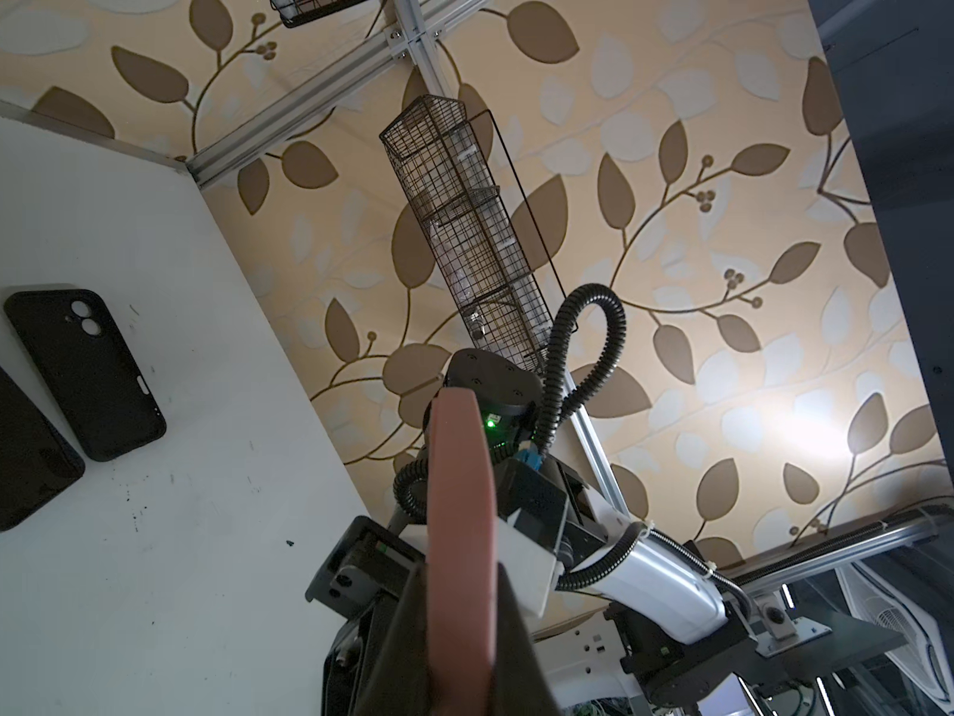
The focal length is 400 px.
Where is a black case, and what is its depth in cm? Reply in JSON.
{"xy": [87, 372], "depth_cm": 36.1}
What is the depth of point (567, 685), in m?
0.422
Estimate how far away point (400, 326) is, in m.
0.720
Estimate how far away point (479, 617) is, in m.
0.061
